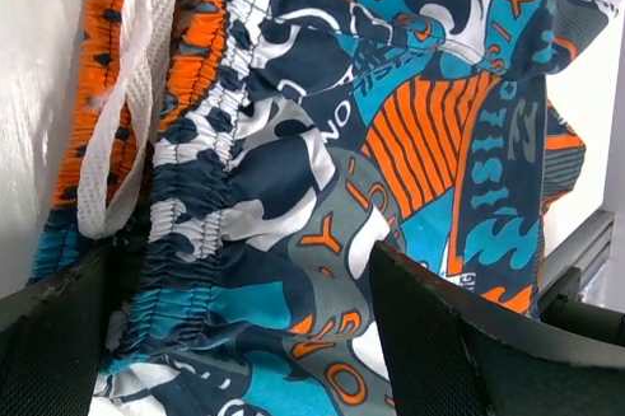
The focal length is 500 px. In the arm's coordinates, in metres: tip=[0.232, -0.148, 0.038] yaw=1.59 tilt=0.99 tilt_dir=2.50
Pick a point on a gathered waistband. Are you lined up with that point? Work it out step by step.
Gathered waistband: pixel (204, 178)
Where the gripper would land, going straight down: (236, 252)
Offset right in the image ~ -0.009 m
Offset up in the image ~ 0.023 m
Image right, in the arm's axes = (cos(yaw), sin(yaw)) = (cos(1.59), sin(1.59)) = (-0.019, 1.000)
Image up, in the arm's axes = (-sin(yaw), cos(yaw)) = (-1.000, -0.019)
Move = offset right * image right + offset up * image up = -0.009 * (-0.019, 1.000) + 0.023 * (-1.000, -0.019) = (-0.023, -0.009) m
New position = tip + move = (0.232, -0.148) + (-0.023, -0.009) = (0.209, -0.157) m
Length of the move = sqrt((-0.023)**2 + (-0.009)**2) = 0.025 m
Lined up (within 0.02 m)? 0.025 >= 0.02, so no
